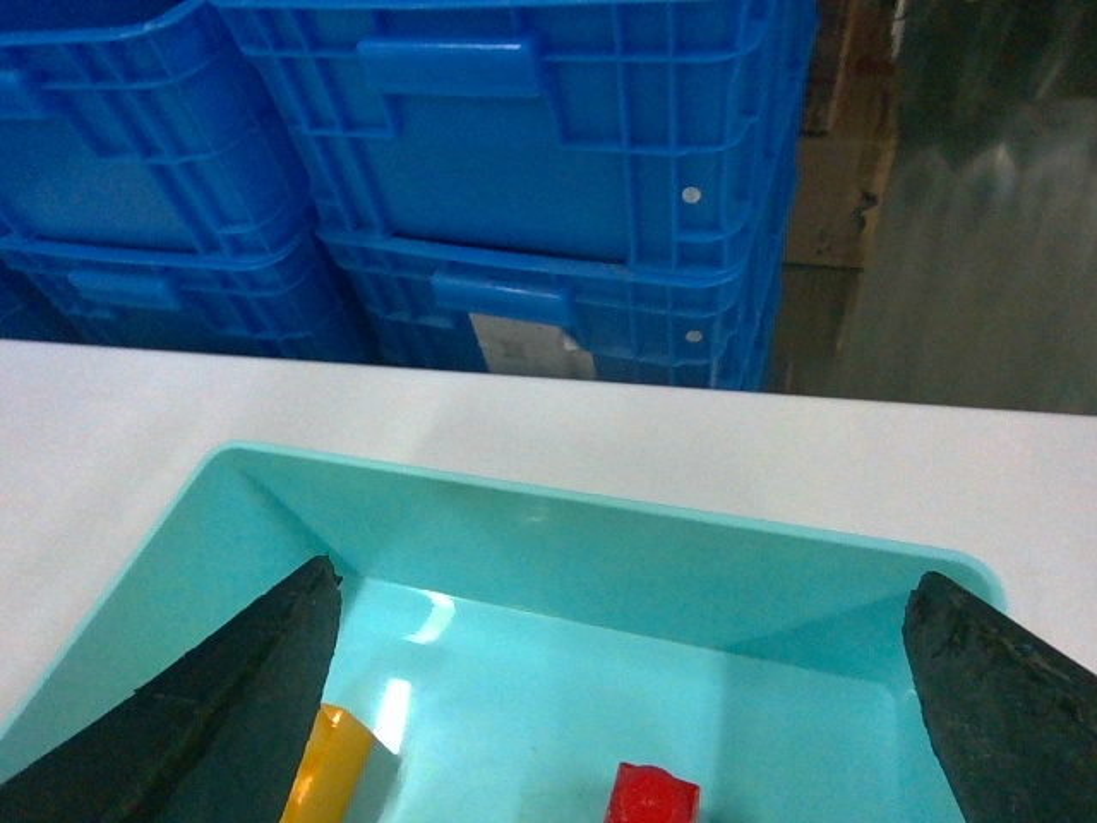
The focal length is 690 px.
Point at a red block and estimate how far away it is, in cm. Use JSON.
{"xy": [648, 796], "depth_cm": 23.1}
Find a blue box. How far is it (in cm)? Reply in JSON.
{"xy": [146, 138], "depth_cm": 43.7}
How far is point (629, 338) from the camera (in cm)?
47.2
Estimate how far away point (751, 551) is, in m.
0.249
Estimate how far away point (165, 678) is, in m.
0.071
